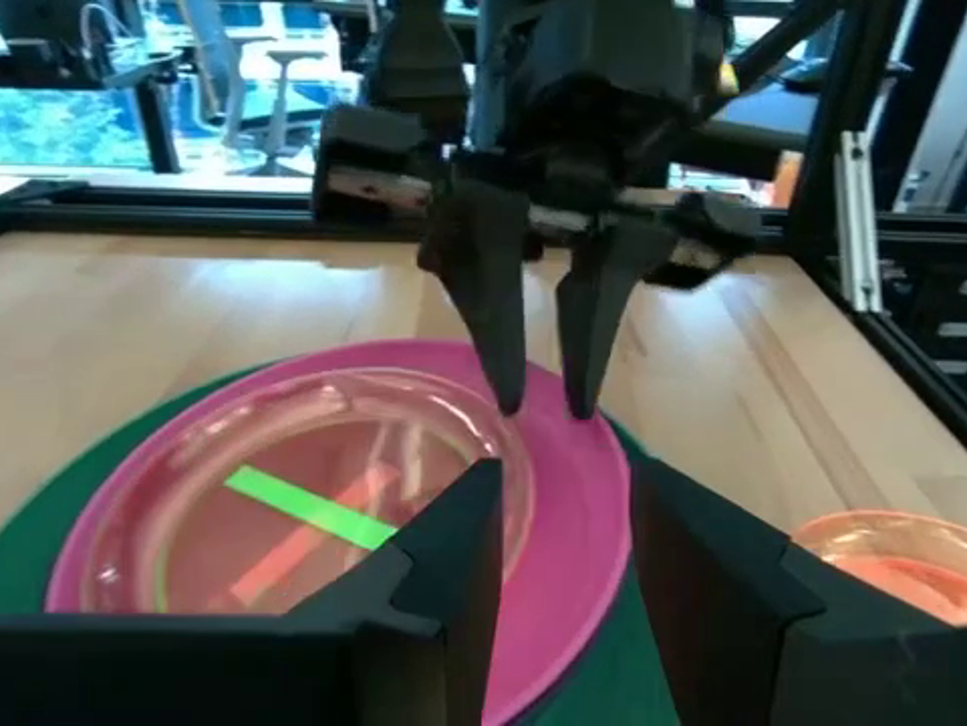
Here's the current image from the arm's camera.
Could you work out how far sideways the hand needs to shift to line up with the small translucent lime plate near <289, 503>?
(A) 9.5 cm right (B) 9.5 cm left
(B) 9.5 cm left
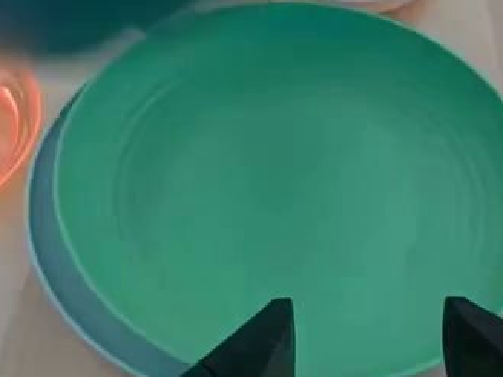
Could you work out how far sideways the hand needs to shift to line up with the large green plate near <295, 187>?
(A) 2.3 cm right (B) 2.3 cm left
(B) 2.3 cm left
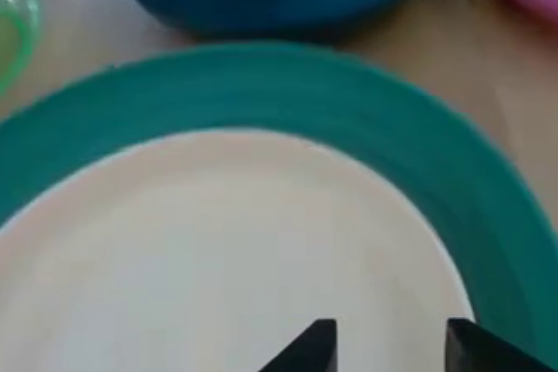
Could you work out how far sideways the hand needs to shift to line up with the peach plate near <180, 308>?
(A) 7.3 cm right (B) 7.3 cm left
(B) 7.3 cm left
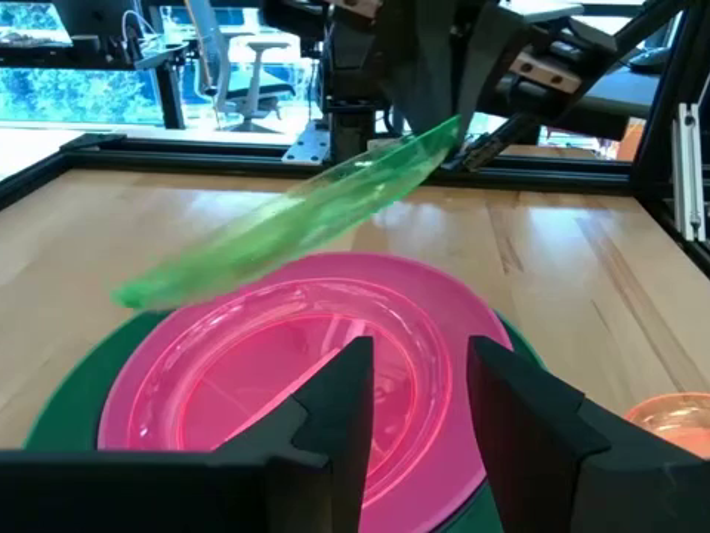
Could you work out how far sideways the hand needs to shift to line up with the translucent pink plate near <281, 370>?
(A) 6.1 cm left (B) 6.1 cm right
(A) 6.1 cm left
